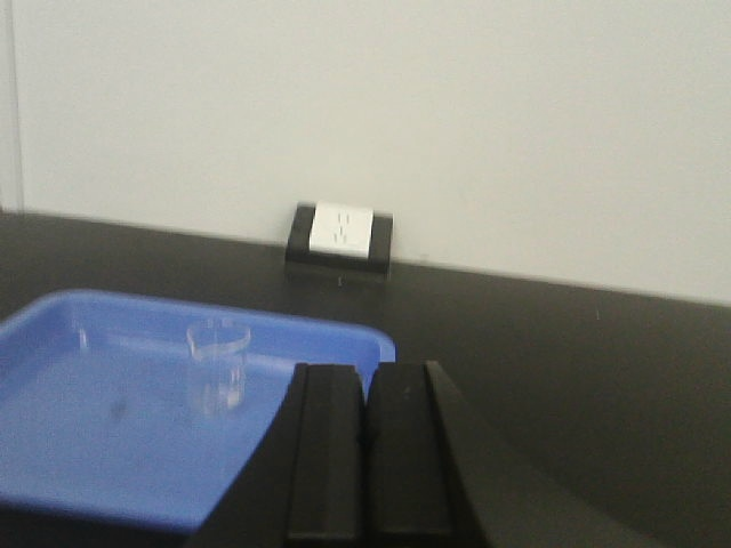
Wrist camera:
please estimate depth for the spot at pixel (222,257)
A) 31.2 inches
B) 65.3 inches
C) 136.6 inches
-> A
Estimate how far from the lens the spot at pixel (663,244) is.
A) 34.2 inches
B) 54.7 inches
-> A
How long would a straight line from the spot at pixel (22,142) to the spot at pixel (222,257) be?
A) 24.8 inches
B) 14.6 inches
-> B
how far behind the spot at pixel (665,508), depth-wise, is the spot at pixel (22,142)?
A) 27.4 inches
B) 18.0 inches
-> B
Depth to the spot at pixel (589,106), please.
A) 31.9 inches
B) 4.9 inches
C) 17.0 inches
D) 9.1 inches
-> A
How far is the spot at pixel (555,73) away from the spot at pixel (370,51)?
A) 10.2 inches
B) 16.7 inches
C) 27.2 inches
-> A
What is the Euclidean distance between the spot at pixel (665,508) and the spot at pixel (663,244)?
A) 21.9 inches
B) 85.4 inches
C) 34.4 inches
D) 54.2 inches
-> A
